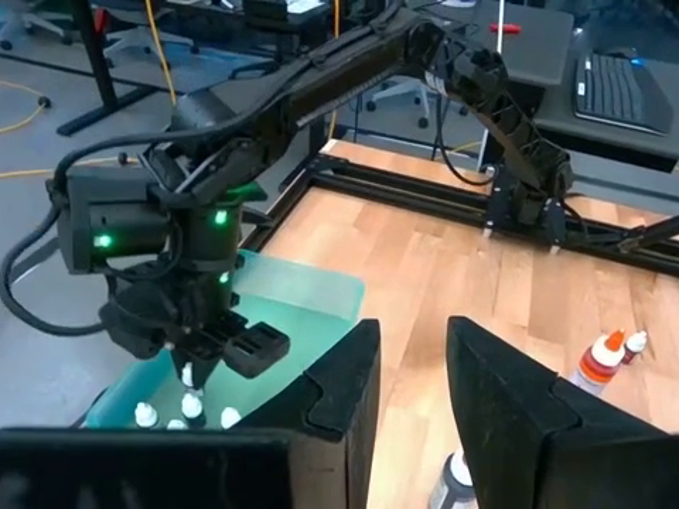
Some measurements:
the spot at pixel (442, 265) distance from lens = 67 cm.
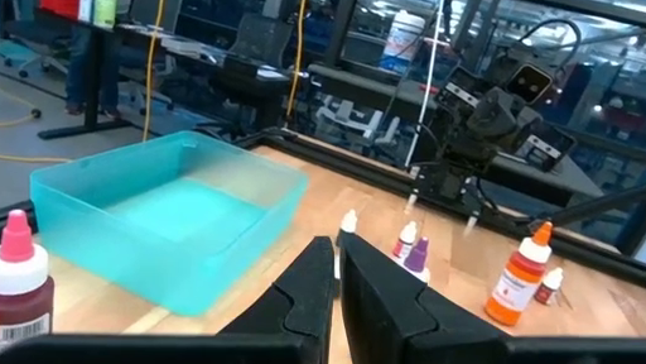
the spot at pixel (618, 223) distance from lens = 338 cm.
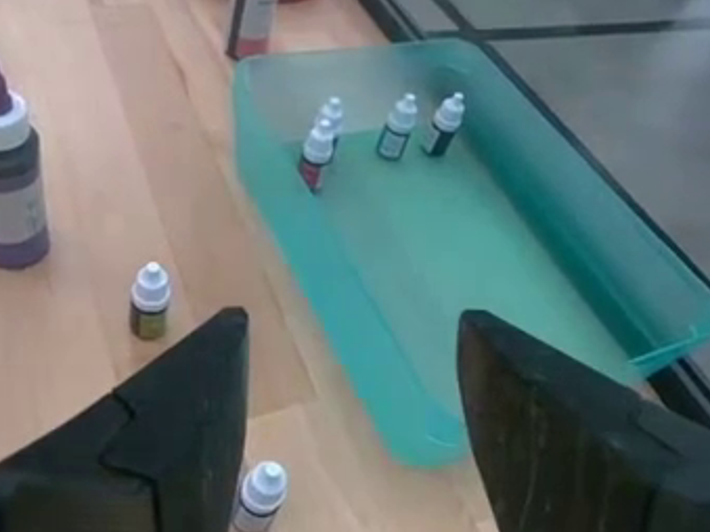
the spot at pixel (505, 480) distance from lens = 9 cm.
